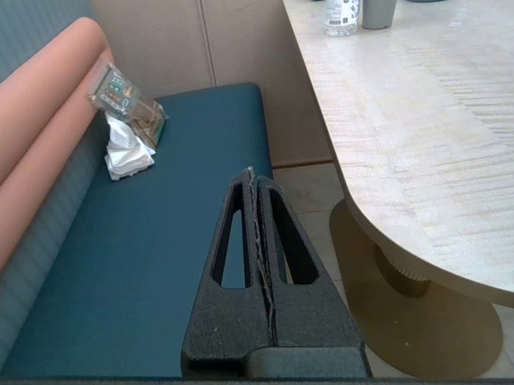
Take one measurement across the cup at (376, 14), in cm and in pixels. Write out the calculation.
Real size ≈ 6.6 cm
Edges: (362, 14), (393, 14)
Size in the image = 393 − 362 = 31 px
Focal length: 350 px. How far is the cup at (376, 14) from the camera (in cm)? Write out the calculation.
Distance from the camera = focal length × real size / size in the image = 350 × 6.6 / 31 = 74.5 cm
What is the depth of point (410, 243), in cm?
32.3
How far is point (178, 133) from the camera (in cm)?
124.5
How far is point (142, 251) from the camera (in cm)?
82.7
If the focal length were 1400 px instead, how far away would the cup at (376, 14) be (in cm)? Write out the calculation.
Distance from the camera = focal length × real size / size in the image = 1400 × 6.6 / 31 = 298.1 cm
